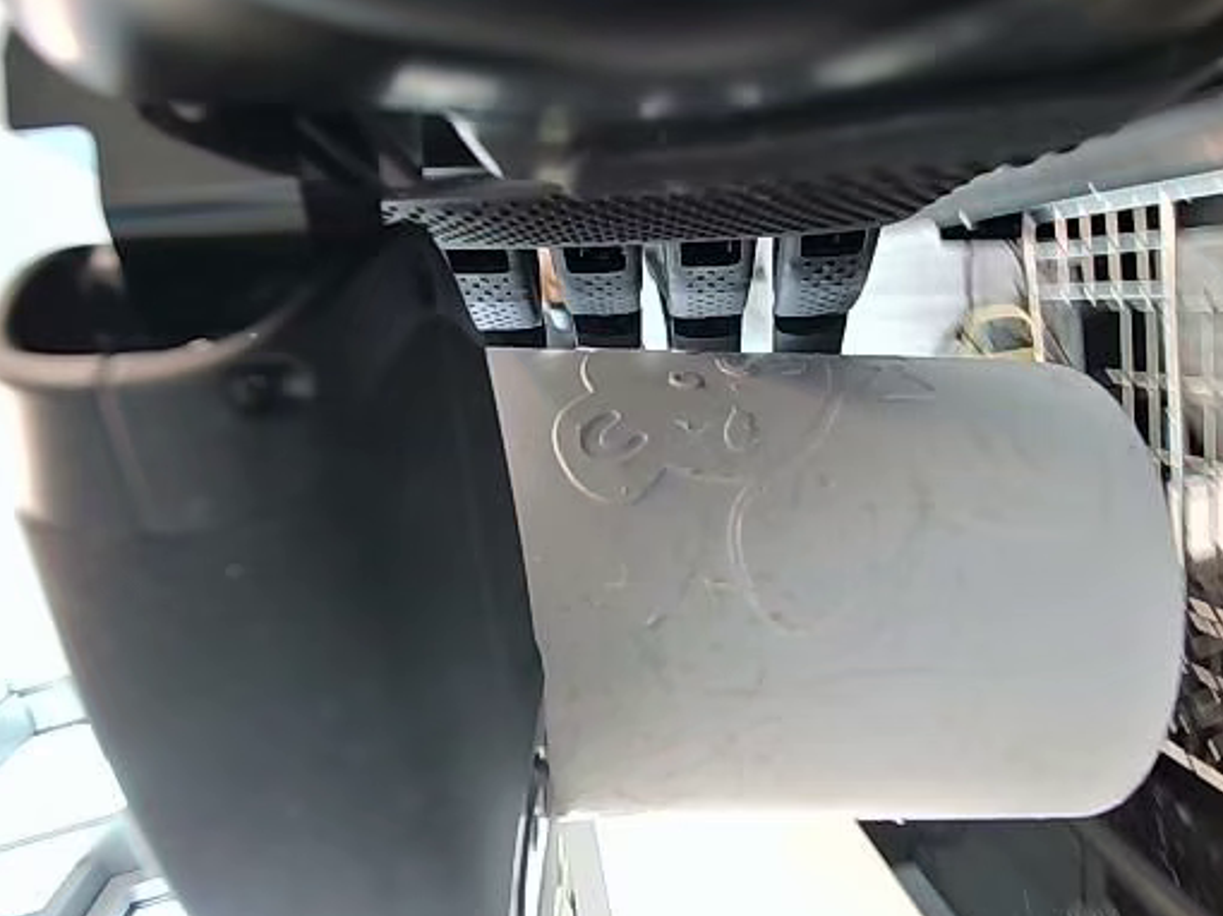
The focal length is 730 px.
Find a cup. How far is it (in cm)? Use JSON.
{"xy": [821, 595], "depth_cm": 8.7}
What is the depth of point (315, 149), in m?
0.05
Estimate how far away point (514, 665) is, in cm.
6.8
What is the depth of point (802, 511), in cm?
8.9
